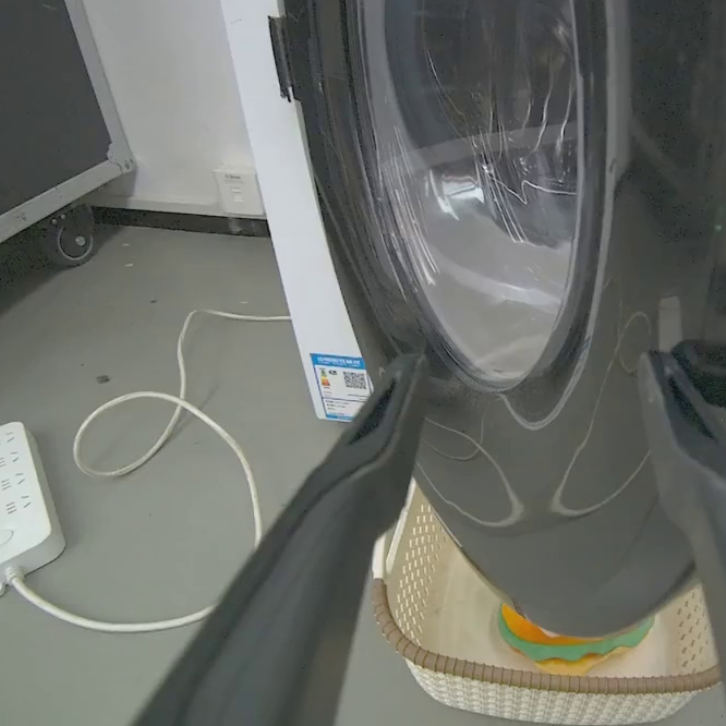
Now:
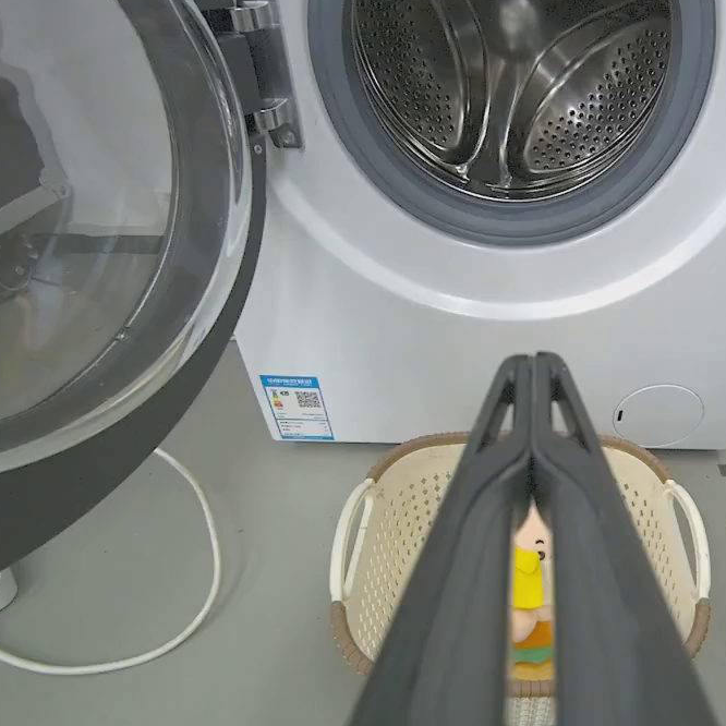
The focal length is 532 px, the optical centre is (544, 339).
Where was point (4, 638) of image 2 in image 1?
[50, 590]
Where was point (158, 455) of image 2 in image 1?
[204, 421]
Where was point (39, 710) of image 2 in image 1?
[77, 663]
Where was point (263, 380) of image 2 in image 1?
[313, 359]
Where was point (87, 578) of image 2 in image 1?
[132, 538]
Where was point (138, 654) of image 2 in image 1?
[176, 616]
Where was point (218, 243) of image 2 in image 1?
moved
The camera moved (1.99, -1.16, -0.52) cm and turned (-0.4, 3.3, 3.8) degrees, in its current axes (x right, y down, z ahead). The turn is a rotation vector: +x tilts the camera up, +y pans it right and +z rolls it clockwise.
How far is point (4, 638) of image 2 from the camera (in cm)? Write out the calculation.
In image 1: (50, 590)
Lens distortion: too large to triangulate
Depth: about 50.2 cm
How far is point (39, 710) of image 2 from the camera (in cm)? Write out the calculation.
In image 1: (77, 663)
Lens distortion: too large to triangulate
Depth: about 45.5 cm
